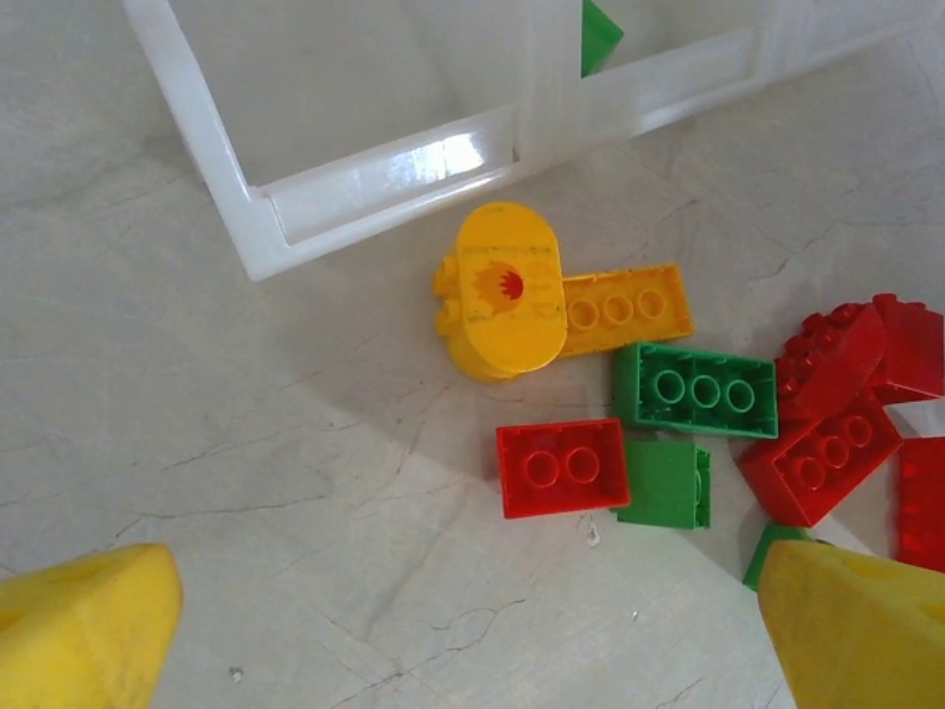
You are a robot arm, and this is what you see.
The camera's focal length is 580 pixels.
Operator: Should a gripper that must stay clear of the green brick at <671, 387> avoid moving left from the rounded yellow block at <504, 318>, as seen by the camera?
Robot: no
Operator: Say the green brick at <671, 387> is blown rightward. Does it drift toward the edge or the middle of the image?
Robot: the edge
